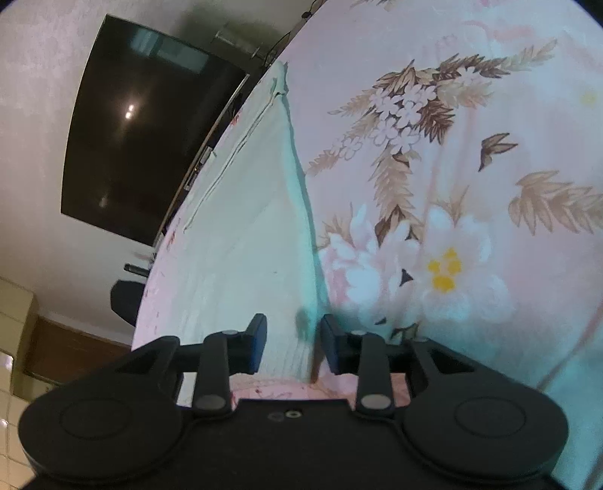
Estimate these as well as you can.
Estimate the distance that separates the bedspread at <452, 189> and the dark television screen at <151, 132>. Somewhere around 133.2 centimetres.
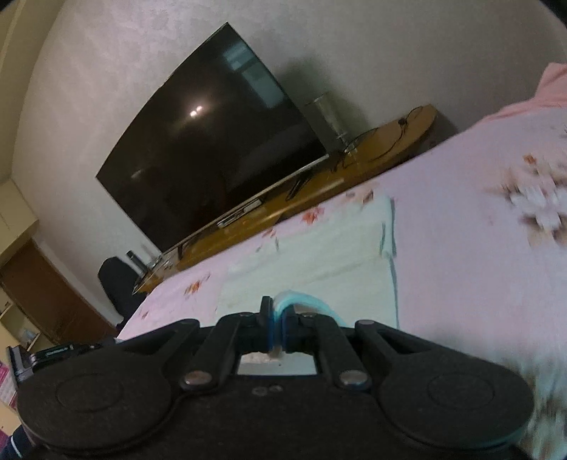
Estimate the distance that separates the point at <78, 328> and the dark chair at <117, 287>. Somewhere around 127.7 centimetres.
